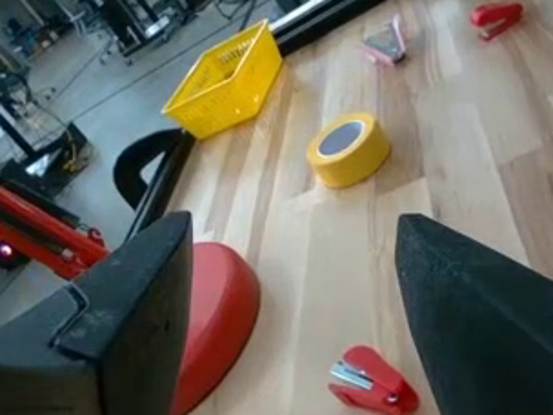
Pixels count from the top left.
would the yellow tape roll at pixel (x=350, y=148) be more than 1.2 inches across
yep
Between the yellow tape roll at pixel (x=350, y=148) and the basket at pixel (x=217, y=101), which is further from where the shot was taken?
the basket
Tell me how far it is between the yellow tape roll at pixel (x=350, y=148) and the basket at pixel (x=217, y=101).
approx. 265 millimetres
